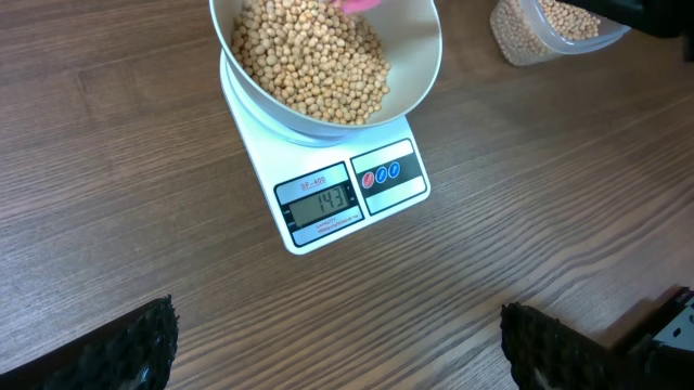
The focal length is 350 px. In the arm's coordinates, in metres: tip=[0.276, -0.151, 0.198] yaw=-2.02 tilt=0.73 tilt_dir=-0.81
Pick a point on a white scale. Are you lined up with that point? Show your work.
White scale: pixel (338, 182)
Going straight down, the gripper lands at: (269, 287)
Offset right in the image ≈ 0.053 m
Offset up in the image ≈ 0.090 m
Image right, in the arm's axes = (cos(yaw), sin(yaw)) = (cos(-2.02), sin(-2.02)) = (-0.434, -0.901)
Image up, in the arm's axes = (-sin(yaw), cos(yaw)) = (0.901, -0.434)
Move = offset right × image right + offset up × image up = 0.053 × (-0.434, -0.901) + 0.090 × (0.901, -0.434) = (0.058, -0.087) m
Target = tip + move = (0.276, -0.151) + (0.058, -0.087) = (0.334, -0.238) m
Length of the move = √(0.058² + (-0.087)²) = 0.105 m
Lined up (within 0.02 m)? 0.105 ≥ 0.02, so no
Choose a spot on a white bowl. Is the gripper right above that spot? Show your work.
White bowl: pixel (403, 21)
Going straight down, the gripper lands at: (269, 287)
Offset right in the image ≈ 0.093 m
Offset up in the image ≈ 0.220 m
Image right, in the arm's axes = (cos(yaw), sin(yaw)) = (cos(-2.02), sin(-2.02)) = (-0.434, -0.901)
Image up, in the arm's axes = (-sin(yaw), cos(yaw)) = (0.901, -0.434)
Move = offset right × image right + offset up × image up = 0.093 × (-0.434, -0.901) + 0.220 × (0.901, -0.434) = (0.158, -0.179) m
Target = tip + move = (0.276, -0.151) + (0.158, -0.179) = (0.434, -0.330) m
Length of the move = √(0.158² + (-0.179)²) = 0.239 m
Lined up (within 0.02 m)? 0.239 ≥ 0.02, so no
